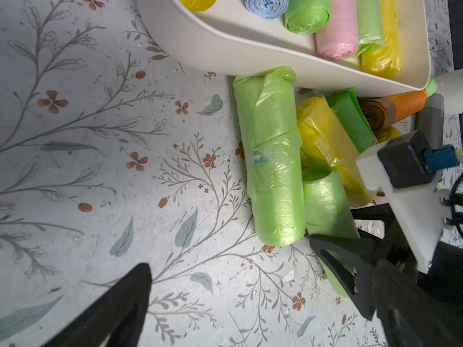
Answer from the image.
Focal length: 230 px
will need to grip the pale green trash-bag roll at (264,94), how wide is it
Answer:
4.9 centimeters
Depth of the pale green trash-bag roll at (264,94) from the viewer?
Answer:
19.8 centimeters
